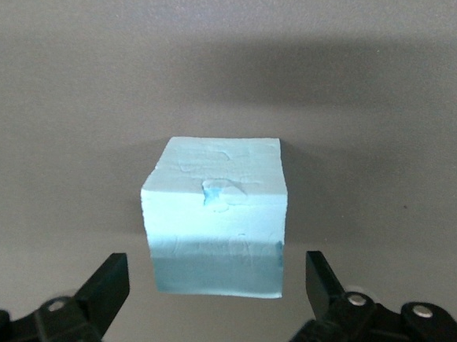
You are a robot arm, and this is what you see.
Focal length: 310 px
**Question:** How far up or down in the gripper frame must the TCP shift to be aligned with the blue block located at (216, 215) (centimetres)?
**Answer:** up 4 centimetres

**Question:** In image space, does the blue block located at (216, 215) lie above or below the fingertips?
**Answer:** above

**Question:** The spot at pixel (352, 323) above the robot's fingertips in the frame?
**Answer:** no

